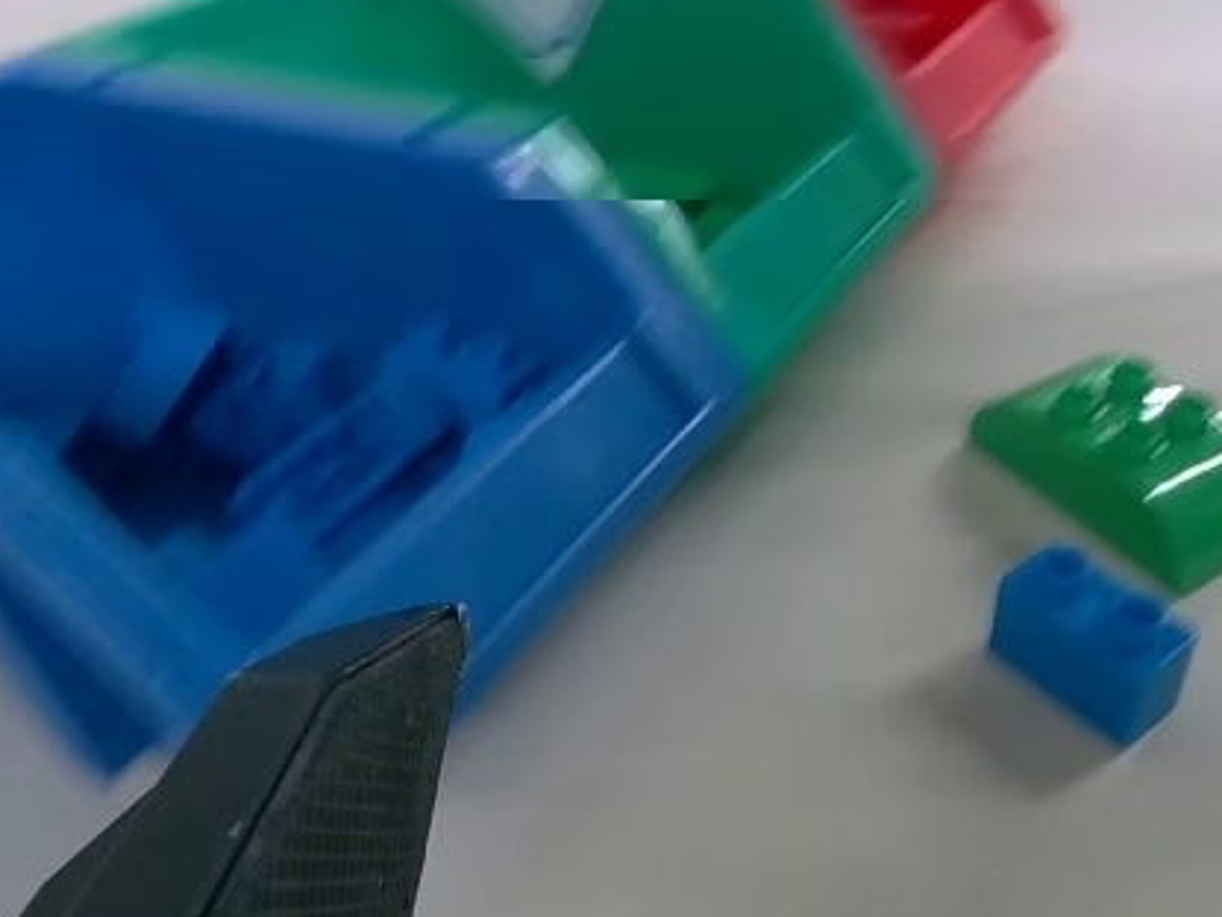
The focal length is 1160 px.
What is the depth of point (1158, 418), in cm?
23.6
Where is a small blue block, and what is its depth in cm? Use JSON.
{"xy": [1088, 636], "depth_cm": 19.1}
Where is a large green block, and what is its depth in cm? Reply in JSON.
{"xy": [821, 195], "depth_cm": 26.4}
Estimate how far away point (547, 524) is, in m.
0.190
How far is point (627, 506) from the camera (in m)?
0.203
